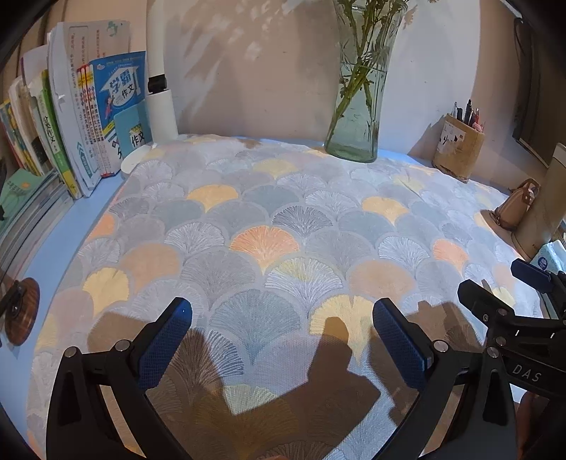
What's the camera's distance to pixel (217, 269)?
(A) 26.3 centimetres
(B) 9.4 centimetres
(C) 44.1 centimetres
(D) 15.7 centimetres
D
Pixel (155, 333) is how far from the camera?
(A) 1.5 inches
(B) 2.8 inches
B
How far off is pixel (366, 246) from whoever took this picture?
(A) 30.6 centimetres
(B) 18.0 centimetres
B
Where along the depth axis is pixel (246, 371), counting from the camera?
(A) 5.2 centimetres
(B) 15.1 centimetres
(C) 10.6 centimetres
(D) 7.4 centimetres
C
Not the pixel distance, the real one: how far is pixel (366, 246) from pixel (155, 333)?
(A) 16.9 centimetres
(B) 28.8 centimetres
A
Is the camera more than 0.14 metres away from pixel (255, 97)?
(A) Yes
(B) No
A
